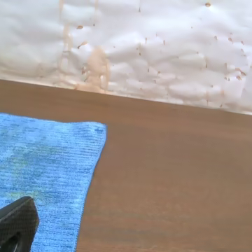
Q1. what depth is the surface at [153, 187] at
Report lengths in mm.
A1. ~339 millimetres

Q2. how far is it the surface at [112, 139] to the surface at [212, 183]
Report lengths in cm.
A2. ~19.4 centimetres

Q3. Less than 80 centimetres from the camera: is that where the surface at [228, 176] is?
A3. yes

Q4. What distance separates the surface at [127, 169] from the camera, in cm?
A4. ~36.7 centimetres

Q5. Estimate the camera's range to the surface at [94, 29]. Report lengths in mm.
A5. ~551 millimetres

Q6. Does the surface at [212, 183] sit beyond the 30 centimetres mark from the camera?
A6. yes

